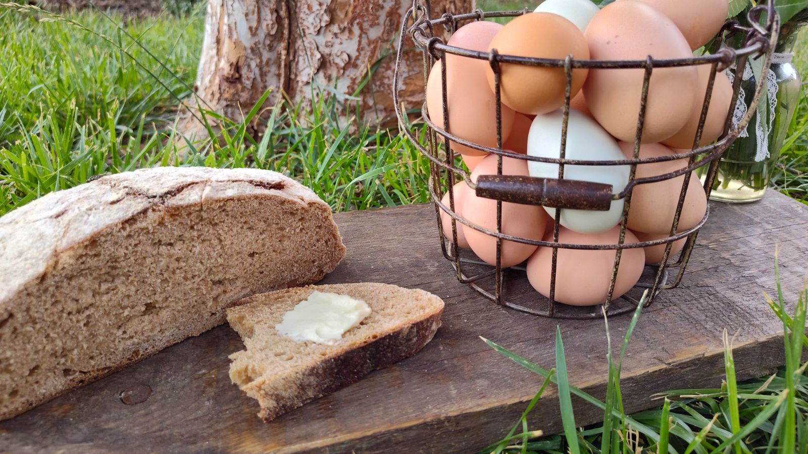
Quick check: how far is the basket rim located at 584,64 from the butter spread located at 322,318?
16.8 cm
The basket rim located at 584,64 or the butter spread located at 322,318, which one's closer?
the basket rim
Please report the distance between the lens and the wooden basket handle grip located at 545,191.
29.8 cm
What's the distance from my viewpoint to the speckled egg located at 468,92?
32.5 cm
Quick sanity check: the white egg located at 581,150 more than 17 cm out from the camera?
yep
